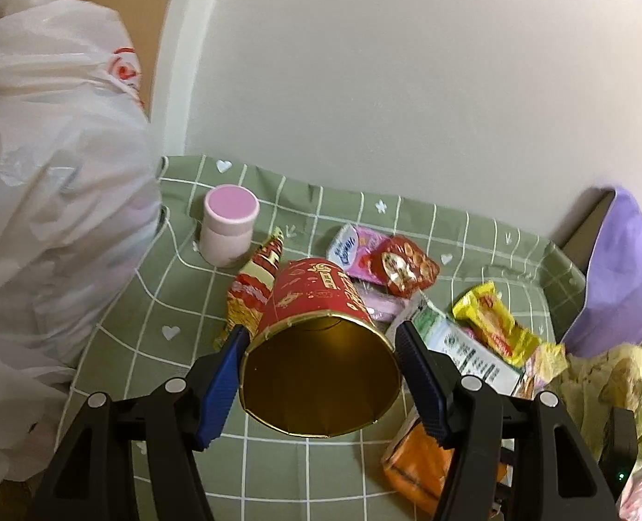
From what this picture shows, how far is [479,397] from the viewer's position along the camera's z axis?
2.63 inches

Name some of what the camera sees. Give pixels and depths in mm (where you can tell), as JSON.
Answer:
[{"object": "white plastic bag", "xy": [36, 187]}, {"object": "green checked cloth", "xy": [279, 483], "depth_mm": 160}]

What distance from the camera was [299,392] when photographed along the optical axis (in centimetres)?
13.6

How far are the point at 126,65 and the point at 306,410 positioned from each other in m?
0.241

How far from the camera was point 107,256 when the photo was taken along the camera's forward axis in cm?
14.0

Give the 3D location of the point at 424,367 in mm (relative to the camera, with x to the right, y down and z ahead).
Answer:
(34, 35, 84)

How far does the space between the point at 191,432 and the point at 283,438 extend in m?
0.156

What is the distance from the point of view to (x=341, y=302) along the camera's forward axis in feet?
0.419

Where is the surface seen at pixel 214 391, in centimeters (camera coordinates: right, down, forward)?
(-3.2, 4.0, 7.5)

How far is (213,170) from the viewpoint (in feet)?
0.901

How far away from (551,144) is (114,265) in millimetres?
476

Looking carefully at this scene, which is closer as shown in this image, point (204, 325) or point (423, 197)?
point (204, 325)

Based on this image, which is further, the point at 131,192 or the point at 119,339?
the point at 119,339

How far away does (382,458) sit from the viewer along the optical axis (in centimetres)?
19.4

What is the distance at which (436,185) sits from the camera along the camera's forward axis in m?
0.319

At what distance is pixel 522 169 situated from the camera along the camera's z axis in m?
0.293

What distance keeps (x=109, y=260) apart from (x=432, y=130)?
1.031 ft

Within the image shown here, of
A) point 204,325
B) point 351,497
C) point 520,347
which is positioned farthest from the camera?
point 520,347
